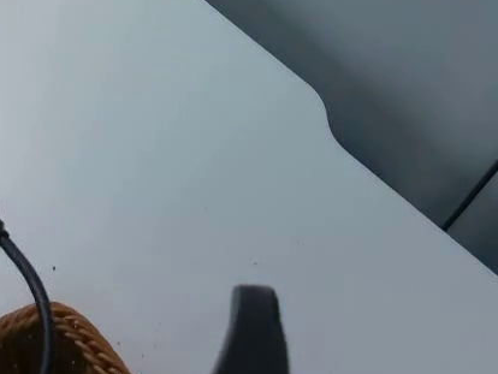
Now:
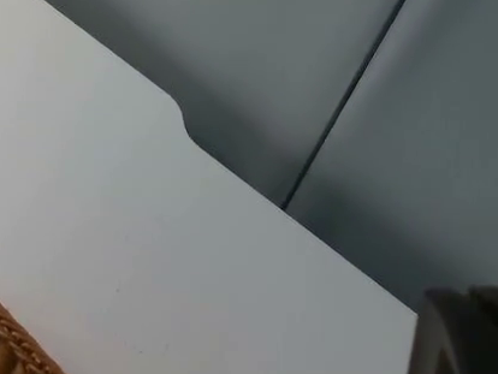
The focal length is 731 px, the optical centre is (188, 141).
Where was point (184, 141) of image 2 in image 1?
[327, 143]
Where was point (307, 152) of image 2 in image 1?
[485, 165]
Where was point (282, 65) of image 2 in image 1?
[463, 58]
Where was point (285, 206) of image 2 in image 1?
[448, 226]
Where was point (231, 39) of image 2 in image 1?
[396, 22]
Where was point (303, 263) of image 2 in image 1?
[477, 307]
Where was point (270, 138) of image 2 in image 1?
[435, 145]
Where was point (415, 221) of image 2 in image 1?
out of view
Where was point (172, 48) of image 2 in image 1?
[316, 31]
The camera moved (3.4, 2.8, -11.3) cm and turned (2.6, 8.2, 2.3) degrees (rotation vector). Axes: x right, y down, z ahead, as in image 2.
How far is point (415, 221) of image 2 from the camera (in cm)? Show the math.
In image 1: out of view, so can't triangulate
Depth by eye: about 68.0 cm
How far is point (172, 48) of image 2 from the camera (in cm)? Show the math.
In image 1: (316, 31)
Lens distortion: small
Corrected for the turn = (316, 31) rotated by (-2.6, -8.2, -2.3) degrees = (206, 63)
Shift in x = 206 - 172 = 34 px
Pixels from centre = 206 - 188 = 18 px
Depth = (focal length * move right - pixels from centre * move ahead) / shift = (731 * 3.4 - 18 * (-11.3)) / 34 = (2485.4 - (-203.4)) / 34 = 2688.8 / 34 = 79.1 cm
